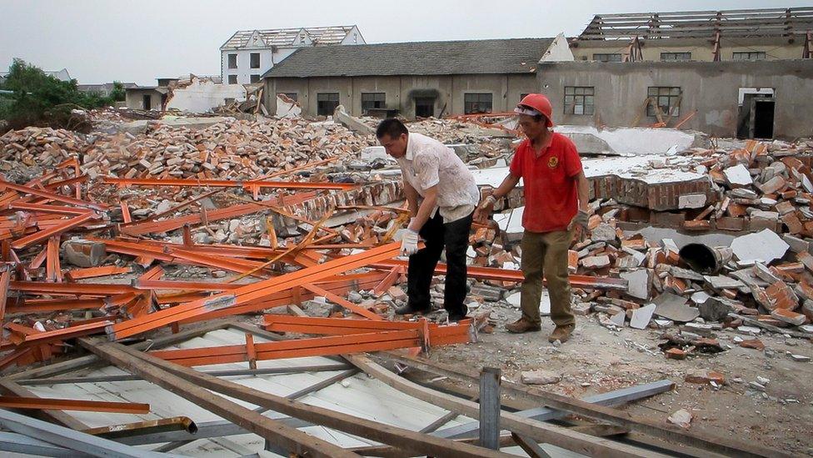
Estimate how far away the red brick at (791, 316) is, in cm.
594.5
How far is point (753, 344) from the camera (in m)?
5.37
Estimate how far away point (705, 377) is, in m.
4.61
